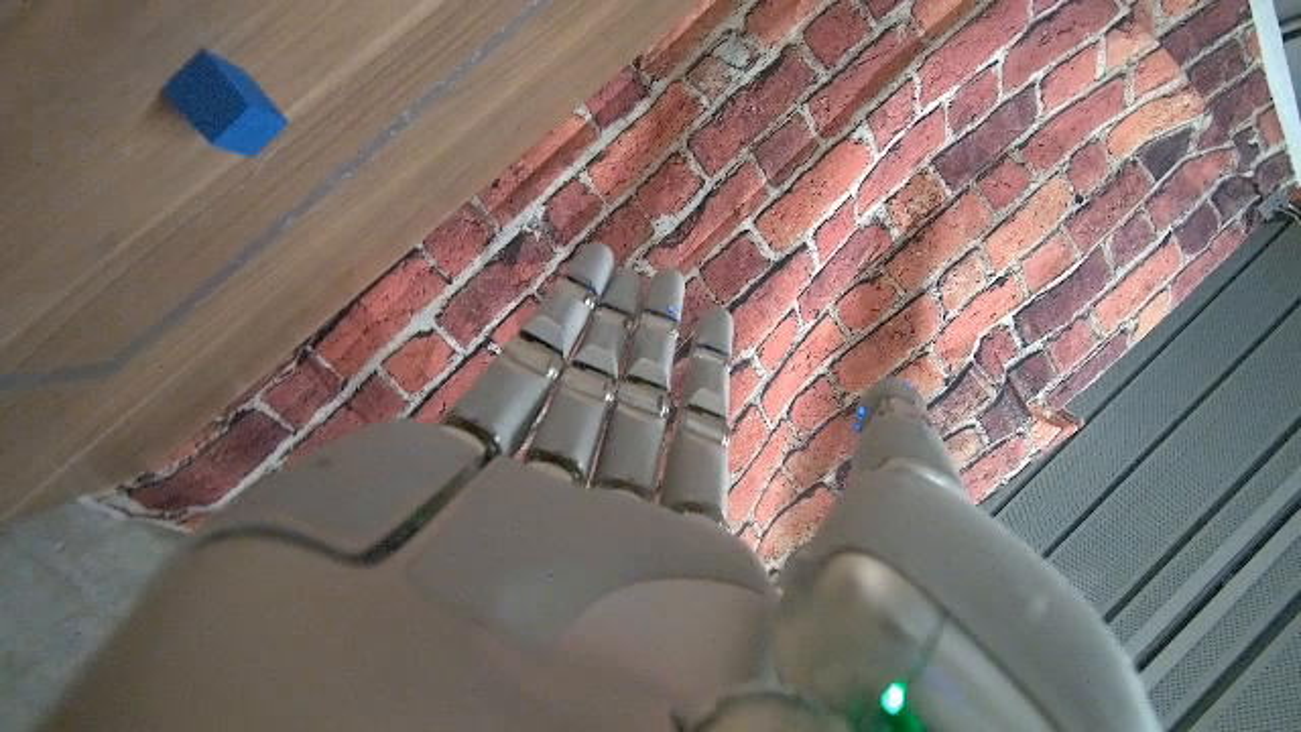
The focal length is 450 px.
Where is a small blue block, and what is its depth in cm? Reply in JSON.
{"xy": [224, 102], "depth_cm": 19.6}
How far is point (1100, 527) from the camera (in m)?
1.258
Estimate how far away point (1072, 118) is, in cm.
71.5
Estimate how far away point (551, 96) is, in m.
0.503
